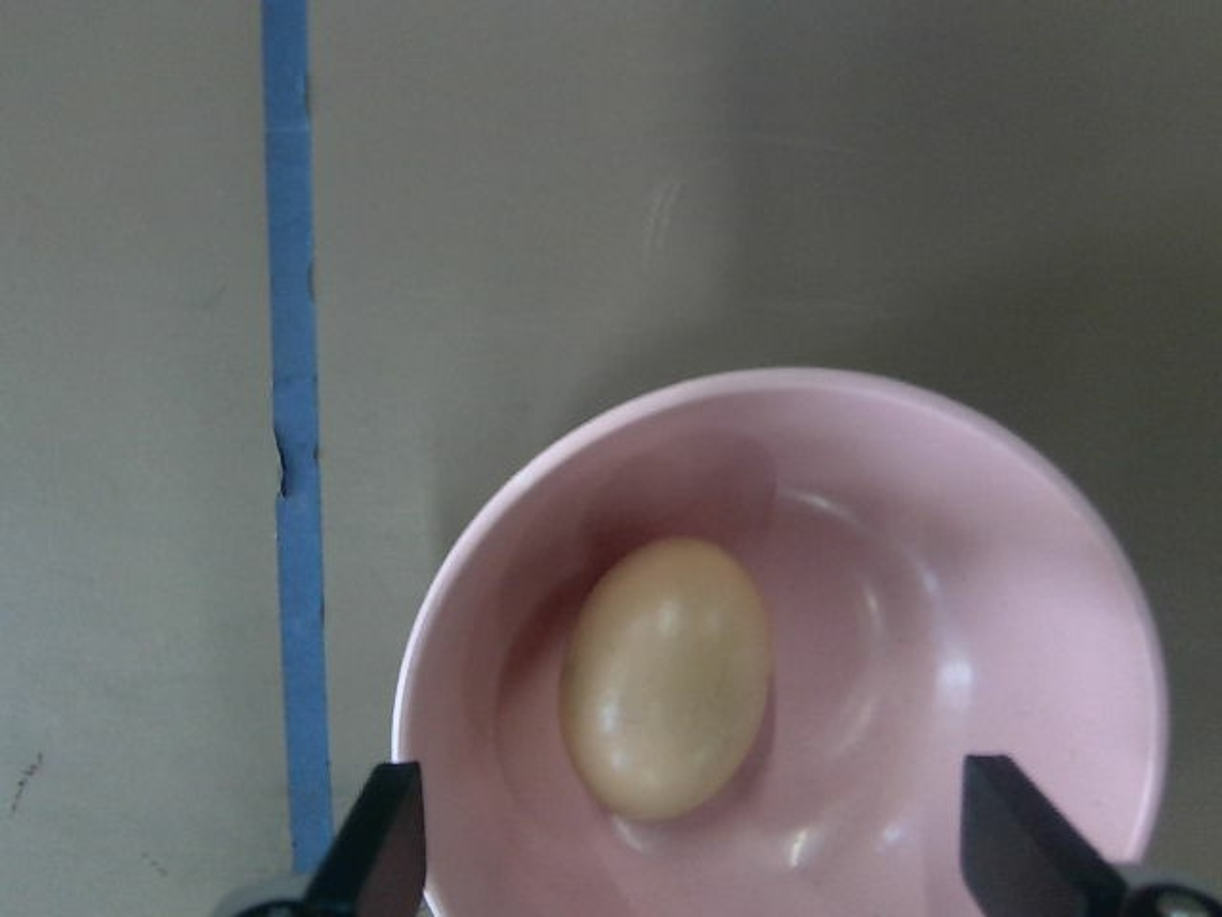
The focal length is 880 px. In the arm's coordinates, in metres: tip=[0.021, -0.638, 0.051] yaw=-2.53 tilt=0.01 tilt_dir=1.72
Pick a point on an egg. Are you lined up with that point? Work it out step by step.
Egg: pixel (669, 660)
Where the gripper would land: (679, 745)
Gap right in the image ≈ -0.002 m
Gap up in the image ≈ 0.016 m
Image right, in the arm's axes = (cos(yaw), sin(yaw)) = (cos(-2.53), sin(-2.53)) = (-0.819, -0.574)
Image up, in the arm's axes = (-sin(yaw), cos(yaw)) = (0.574, -0.819)
Move = gap right * image right + gap up * image up = -0.002 * (-0.819, -0.574) + 0.016 * (0.574, -0.819) = (0.011, -0.012) m
New position = tip + move = (0.021, -0.638) + (0.011, -0.012) = (0.032, -0.650) m
Length of the move = sqrt(0.011^2 + (-0.012)^2) = 0.016 m
Lined up (within 0.02 m)? 0.016 < 0.02, so yes
